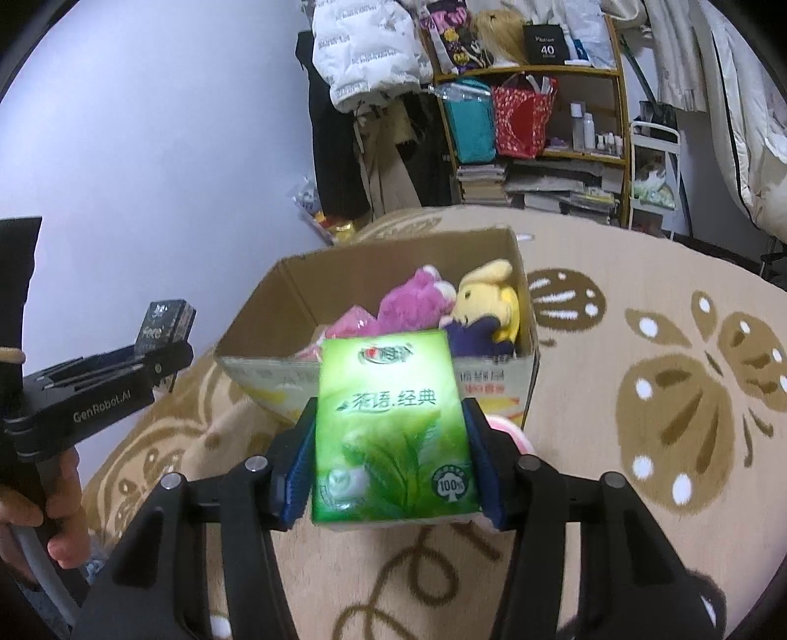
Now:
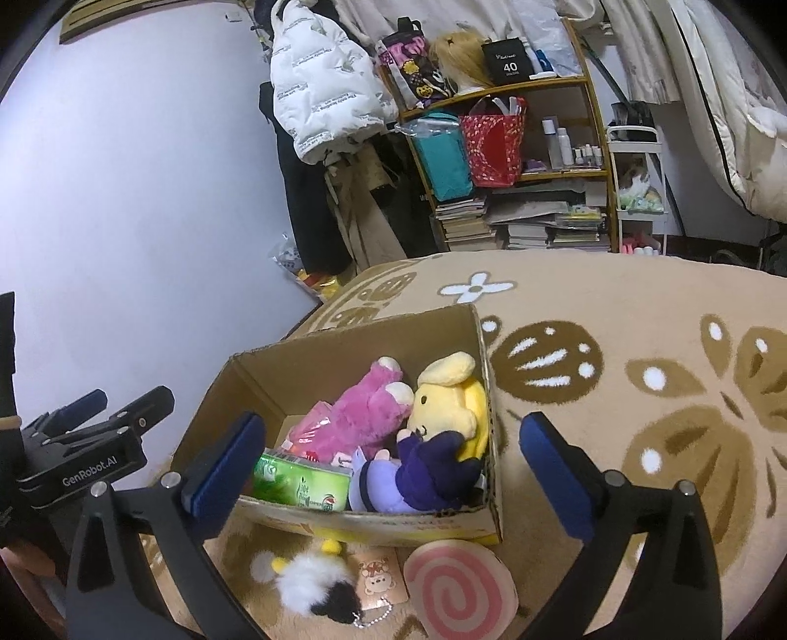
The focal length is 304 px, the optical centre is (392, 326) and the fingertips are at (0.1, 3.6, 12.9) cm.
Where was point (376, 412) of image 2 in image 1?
[424, 302]
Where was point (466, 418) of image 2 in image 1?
[503, 307]
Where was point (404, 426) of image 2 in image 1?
[447, 315]
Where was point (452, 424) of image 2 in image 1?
[492, 311]
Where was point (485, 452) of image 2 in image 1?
[517, 337]
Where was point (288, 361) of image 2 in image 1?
[334, 267]
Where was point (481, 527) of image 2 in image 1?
[517, 394]
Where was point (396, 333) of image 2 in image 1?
[442, 247]
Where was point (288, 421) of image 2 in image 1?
[320, 327]
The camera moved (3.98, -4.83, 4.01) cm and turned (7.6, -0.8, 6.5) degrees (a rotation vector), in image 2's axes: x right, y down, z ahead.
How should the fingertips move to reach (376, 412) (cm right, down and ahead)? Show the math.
In image 1: (424, 302)
Lens distortion: small
Without the rotation = (424, 302) rotated by (-7.6, 0.8, -6.5) degrees = (428, 339)
Parallax in y = 339 − 412 = -73 px
Pixels from centre = 339 − 326 = 13 px
Depth = (focal length × move down − pixels from centre × move ahead) / parallax = (304 × (-4.83) − 13 × 4.01) / (-73) = (-1468.32 − 52.13) / (-73) = -1520.45 / (-73) = 20.8 cm
Right of the camera ≈ -1.2 cm
Down from the camera ≈ 6.0 cm
Offset = (right, down, depth) − fingertips = (-1.2, 6.0, 20.8) − (0.1, 3.6, 12.9) = (-1.3, 2.4, 7.9) cm
Would the fingertips close on that exact spot? no
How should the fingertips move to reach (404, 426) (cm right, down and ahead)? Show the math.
In image 1: (447, 315)
Lens distortion: small
Without the rotation = (447, 315) rotated by (-7.6, 0.8, -6.5) degrees = (452, 349)
Parallax in y = 349 − 426 = -77 px
Pixels from centre = 349 − 326 = 23 px
Depth = (focal length × move down − pixels from centre × move ahead) / parallax = (304 × (-4.83) − 23 × 4.01) / (-77) = (-1468.32 − 92.23) / (-77) = -1560.55 / (-77) = 20.3 cm
Right of the camera ≈ 0.8 cm
Down from the camera ≈ 6.9 cm
Offset = (right, down, depth) − fingertips = (0.8, 6.9, 20.3) − (0.1, 3.6, 12.9) = (0.7, 3.3, 7.4) cm
Would the fingertips close on that exact spot? no
